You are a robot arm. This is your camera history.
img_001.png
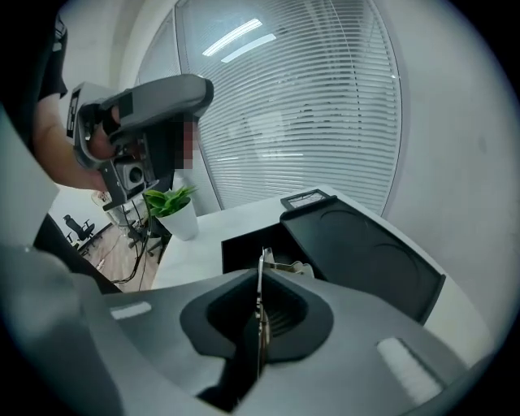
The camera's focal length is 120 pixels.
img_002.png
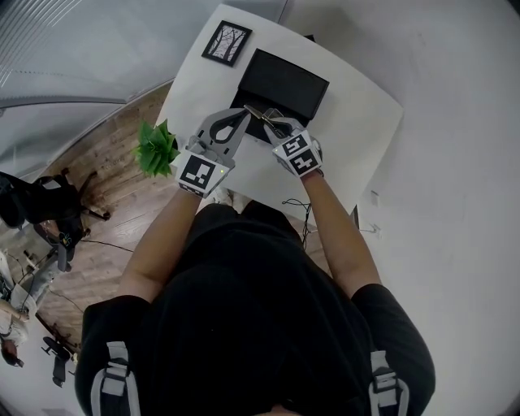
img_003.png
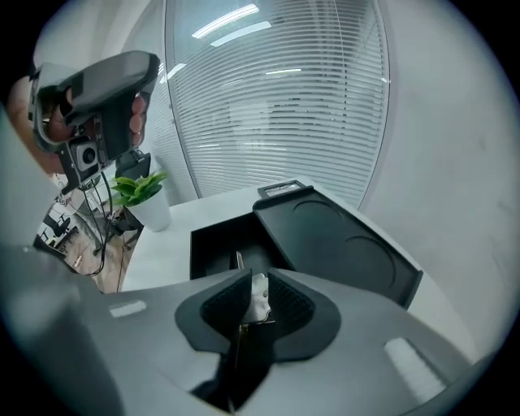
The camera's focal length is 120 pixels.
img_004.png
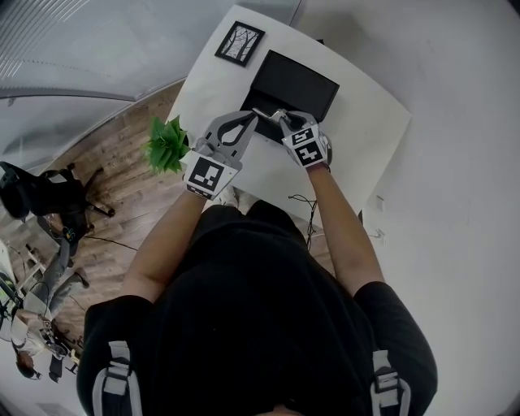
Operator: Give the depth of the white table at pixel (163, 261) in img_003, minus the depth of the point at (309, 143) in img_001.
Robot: -0.269m
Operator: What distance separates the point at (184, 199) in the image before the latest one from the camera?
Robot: ~1.311m
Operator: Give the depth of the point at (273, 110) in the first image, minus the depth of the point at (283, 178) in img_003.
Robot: -0.157m
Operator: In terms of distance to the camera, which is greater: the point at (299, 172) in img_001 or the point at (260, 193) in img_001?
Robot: The point at (260, 193) in img_001
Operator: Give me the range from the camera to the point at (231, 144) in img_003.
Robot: ~0.677m
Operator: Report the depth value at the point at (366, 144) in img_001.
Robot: ~0.382m
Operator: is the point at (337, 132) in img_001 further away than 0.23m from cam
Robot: Yep
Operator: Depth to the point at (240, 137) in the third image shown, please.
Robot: ~0.623m
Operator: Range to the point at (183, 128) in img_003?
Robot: ~0.744m
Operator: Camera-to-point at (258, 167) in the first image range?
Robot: ~0.748m
